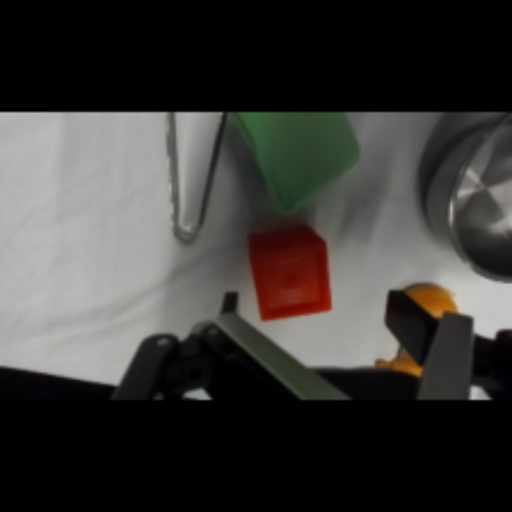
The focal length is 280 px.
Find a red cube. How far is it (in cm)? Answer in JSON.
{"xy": [291, 270], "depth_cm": 20.4}
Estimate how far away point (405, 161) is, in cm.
22.8
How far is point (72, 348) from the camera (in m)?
0.27
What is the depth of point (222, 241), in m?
0.24
